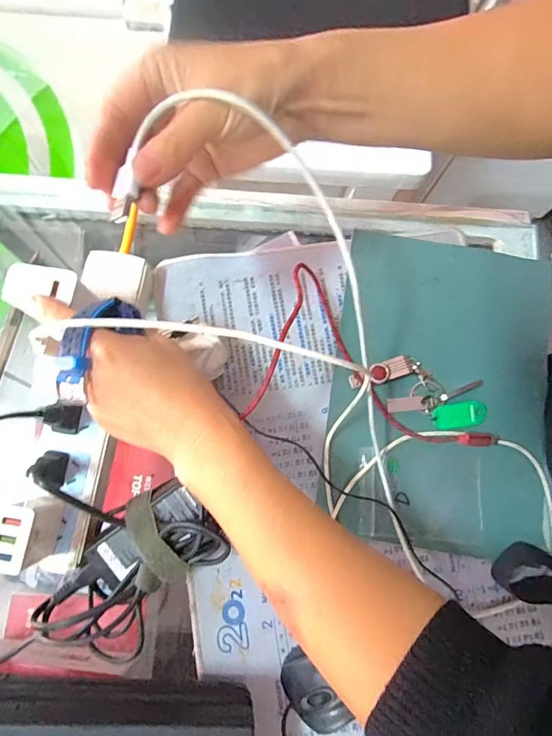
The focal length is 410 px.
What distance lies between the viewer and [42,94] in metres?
0.643

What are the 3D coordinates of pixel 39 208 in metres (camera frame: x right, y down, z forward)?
(-0.229, -0.152, 0.383)

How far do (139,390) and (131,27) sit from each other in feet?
2.998

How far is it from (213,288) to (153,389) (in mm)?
154

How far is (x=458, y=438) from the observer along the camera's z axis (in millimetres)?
345

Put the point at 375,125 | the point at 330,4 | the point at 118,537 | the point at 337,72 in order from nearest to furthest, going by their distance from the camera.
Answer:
the point at 337,72 → the point at 375,125 → the point at 118,537 → the point at 330,4

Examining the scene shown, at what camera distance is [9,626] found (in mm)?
433

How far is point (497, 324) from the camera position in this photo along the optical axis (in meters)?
0.382

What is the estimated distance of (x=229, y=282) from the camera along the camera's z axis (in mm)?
371

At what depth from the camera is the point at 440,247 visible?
0.390 meters

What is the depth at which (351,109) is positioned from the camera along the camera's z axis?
0.237 metres

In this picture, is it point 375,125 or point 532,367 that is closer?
point 375,125

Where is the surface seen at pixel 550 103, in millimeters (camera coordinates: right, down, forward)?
(159, -153, 254)

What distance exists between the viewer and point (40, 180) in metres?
0.389

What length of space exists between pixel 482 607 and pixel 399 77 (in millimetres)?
375

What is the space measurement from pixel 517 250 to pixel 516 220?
0.031m

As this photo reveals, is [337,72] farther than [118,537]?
No

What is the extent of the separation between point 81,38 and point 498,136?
3.078 ft

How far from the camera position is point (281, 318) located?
0.368m

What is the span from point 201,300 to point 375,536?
24.8 cm

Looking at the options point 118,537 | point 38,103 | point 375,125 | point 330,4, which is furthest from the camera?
point 38,103

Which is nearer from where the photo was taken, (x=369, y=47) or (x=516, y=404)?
(x=369, y=47)

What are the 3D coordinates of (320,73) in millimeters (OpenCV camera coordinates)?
(22, -153, 221)
